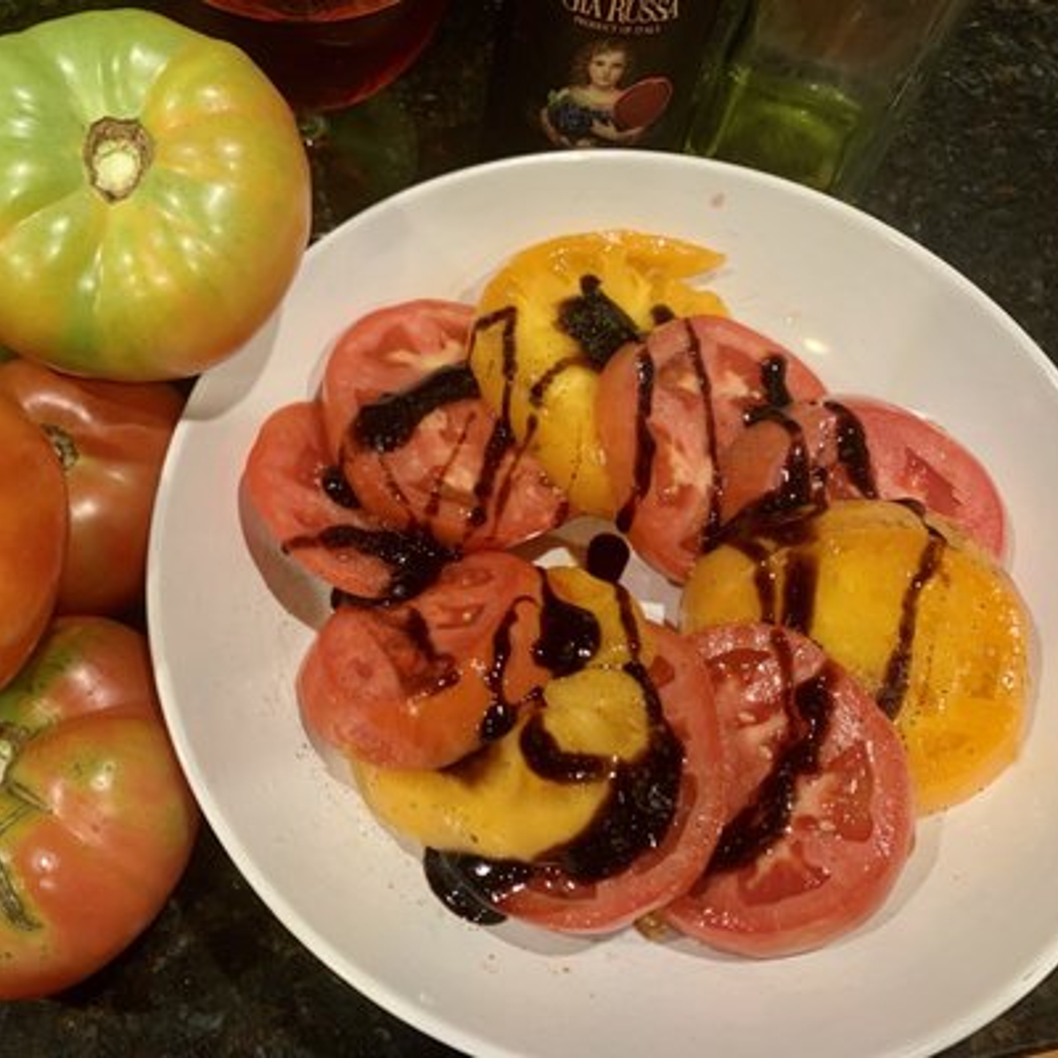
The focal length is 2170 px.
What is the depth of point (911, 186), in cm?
73.8
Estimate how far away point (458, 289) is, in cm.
64.6
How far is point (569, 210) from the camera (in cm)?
64.6
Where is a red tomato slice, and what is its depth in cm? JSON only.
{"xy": [797, 800], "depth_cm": 55.3}
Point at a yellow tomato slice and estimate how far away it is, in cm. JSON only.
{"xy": [892, 628], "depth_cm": 56.9}
